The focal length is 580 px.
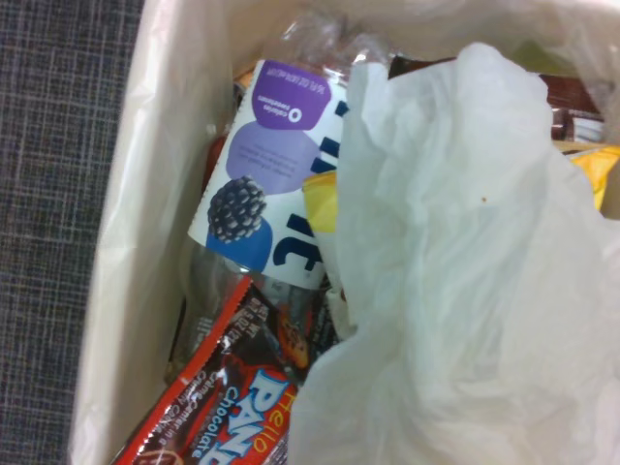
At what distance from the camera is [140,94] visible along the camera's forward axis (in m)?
0.204

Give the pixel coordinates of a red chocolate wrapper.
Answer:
[228,397]

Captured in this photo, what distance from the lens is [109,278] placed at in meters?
0.201

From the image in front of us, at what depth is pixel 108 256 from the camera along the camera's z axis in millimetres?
200

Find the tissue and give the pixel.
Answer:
[455, 281]
